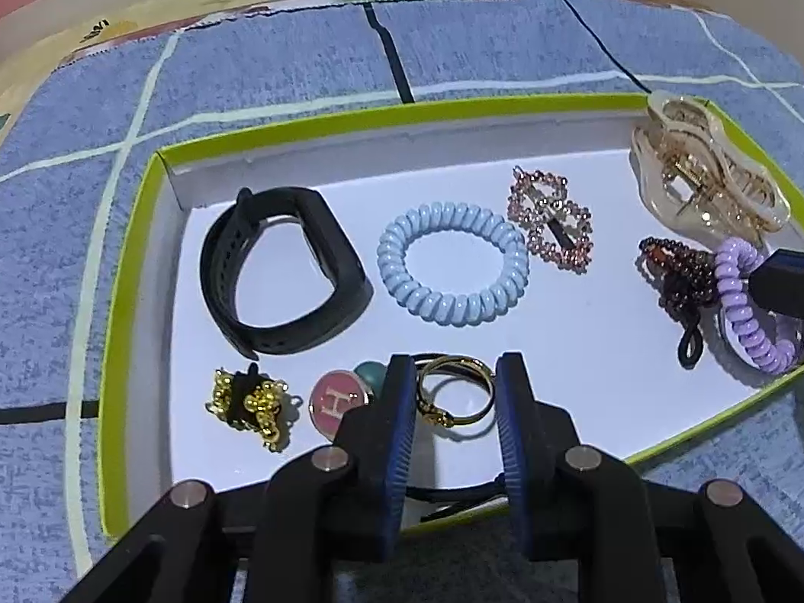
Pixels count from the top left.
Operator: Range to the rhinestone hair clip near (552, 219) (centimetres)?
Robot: 18.6 cm
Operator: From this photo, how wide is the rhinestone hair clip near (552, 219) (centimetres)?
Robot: 3.6 cm
